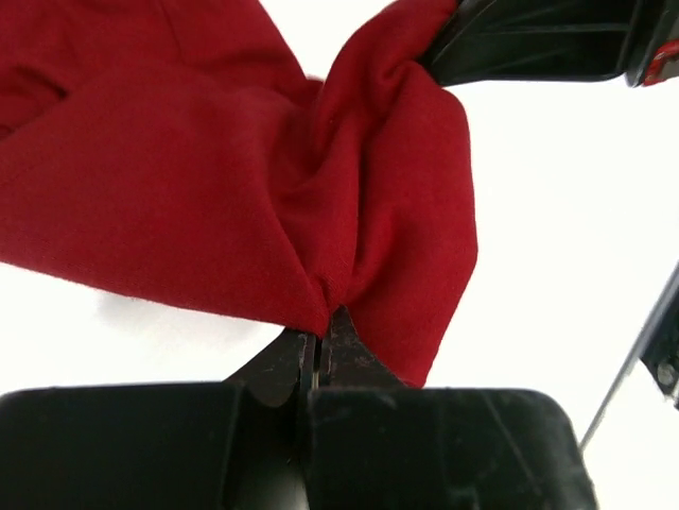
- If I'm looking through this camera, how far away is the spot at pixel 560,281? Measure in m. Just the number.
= 0.423
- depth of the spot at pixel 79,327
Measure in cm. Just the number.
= 23.4
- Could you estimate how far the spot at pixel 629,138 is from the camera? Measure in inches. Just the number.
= 18.6
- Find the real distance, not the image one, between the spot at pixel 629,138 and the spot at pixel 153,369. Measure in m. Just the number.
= 0.539
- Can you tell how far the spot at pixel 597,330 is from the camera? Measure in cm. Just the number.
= 45.3
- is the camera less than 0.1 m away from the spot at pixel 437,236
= nope
